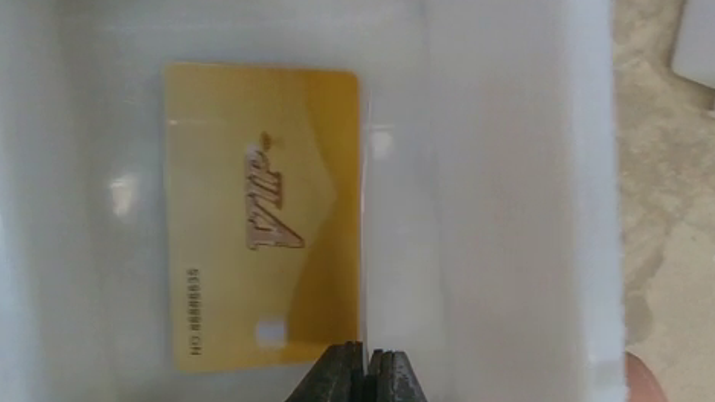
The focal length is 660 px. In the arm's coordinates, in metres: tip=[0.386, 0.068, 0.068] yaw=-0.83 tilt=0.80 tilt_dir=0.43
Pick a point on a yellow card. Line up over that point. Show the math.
Yellow card: pixel (261, 122)
Going straight down, the gripper lands at: (326, 318)
Gap right in the image ≈ -0.019 m
Gap up in the image ≈ 0.056 m
Image right, in the arm's axes = (cos(yaw), sin(yaw)) = (cos(-0.83), sin(-0.83)) = (0.675, -0.738)
Image up, in the arm's axes = (-sin(yaw), cos(yaw)) = (0.738, 0.675)
Move = gap right · image right + gap up · image up = -0.019 · (0.675, -0.738) + 0.056 · (0.738, 0.675) = (0.029, 0.052) m
Target = tip + move = (0.386, 0.068) + (0.029, 0.052) = (0.415, 0.120) m
Length of the move = √(0.029² + 0.052²) = 0.060 m
Lined up already (within 0.02 m)? 0.060 ≥ 0.02, so no
